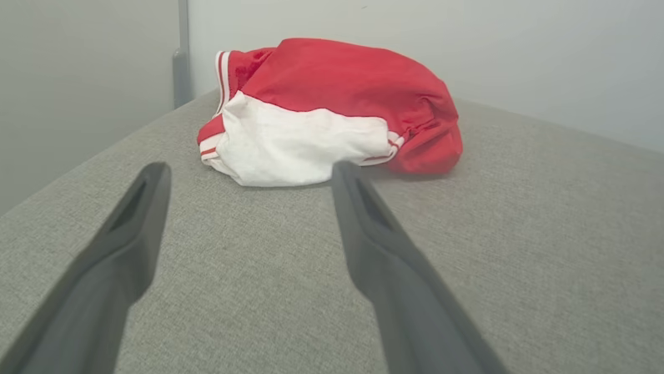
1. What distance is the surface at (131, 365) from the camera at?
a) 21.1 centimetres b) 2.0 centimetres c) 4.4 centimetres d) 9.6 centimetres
a
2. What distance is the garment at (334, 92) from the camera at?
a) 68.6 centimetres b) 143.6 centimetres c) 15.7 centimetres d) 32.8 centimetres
d
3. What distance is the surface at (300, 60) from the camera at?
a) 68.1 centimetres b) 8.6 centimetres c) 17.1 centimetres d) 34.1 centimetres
d
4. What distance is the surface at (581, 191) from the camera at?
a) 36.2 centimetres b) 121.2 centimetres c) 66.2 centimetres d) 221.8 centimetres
a
